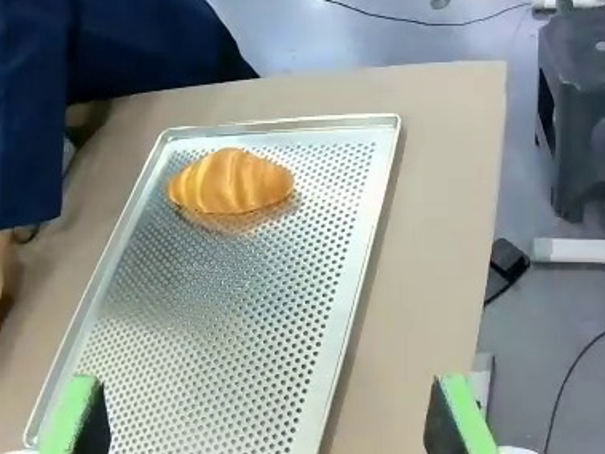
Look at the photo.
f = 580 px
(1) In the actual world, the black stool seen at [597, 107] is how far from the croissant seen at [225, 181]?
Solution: 0.905 metres
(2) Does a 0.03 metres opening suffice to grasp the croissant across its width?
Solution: no
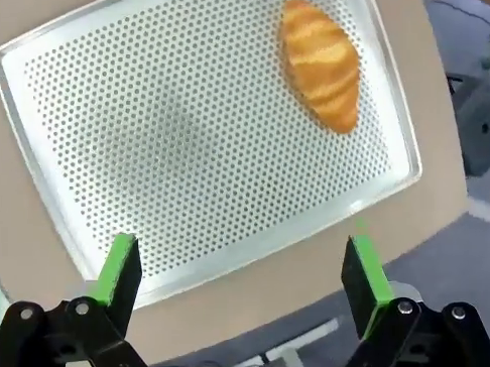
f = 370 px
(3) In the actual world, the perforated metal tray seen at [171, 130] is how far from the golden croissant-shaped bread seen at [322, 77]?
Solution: 0.155 metres
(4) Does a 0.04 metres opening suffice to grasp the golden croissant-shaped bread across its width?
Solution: no
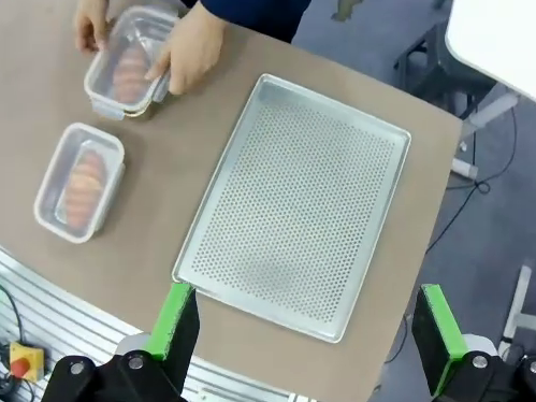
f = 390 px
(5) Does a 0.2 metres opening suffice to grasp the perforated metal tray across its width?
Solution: no
